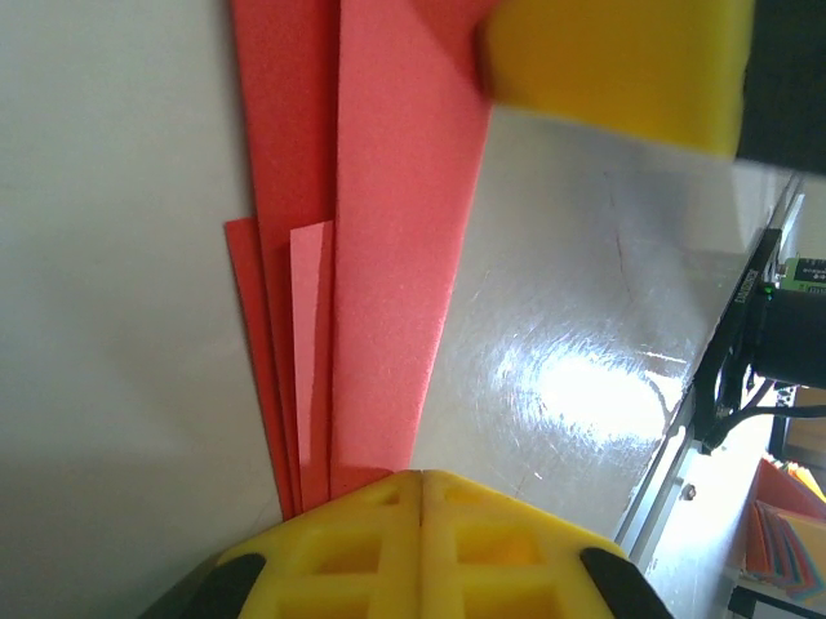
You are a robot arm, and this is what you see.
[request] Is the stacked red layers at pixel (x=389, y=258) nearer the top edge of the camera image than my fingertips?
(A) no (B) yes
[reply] B
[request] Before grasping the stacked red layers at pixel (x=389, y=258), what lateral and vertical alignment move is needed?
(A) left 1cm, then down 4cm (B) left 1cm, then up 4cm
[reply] B
